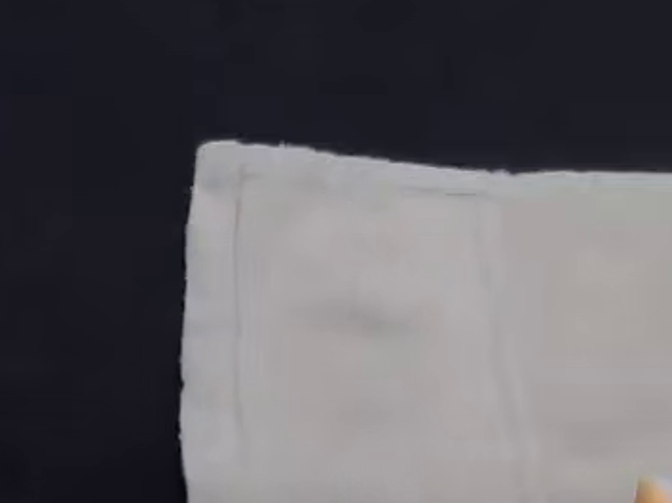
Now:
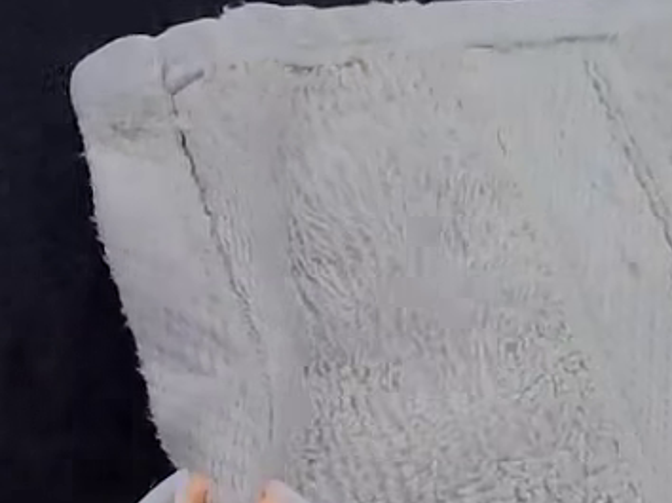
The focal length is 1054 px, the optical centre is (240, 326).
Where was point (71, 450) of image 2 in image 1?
[148, 315]
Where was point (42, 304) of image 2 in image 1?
[151, 248]
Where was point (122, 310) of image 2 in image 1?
[188, 260]
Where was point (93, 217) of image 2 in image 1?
[185, 215]
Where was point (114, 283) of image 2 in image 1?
[187, 248]
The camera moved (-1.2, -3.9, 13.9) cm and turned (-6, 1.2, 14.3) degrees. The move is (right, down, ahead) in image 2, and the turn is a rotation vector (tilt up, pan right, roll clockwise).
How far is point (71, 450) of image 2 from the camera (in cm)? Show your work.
Same point in image 1: (148, 315)
Lens distortion: small
Corrected for the turn = (148, 315) rotated by (6, -1.2, -14.3) degrees = (112, 231)
Shift in y = 231 − 450 = -219 px
Pixels from centre = 231 − 326 = -95 px
Depth = (focal length × move down − pixels from centre × move ahead) ÷ shift = (1054 × (-3.9) − (-95) × 13.9) ÷ (-219) = (-4110.6 − (-1320.5)) ÷ (-219) = -2790.1 ÷ (-219) = 12.7 cm
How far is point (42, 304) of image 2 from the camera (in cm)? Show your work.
Same point in image 1: (151, 248)
Lens distortion: small
Corrected for the turn = (151, 248) rotated by (6, -1.2, -14.3) degrees = (97, 164)
Shift in y = 164 − 304 = -140 px
Pixels from centre = 164 − 326 = -162 px
Depth = (focal length × move down − pixels from centre × move ahead) ÷ shift = (1054 × (-3.9) − (-162) × 13.9) ÷ (-140) = (-4110.6 − (-2251.8)) ÷ (-140) = -1858.8 ÷ (-140) = 13.3 cm
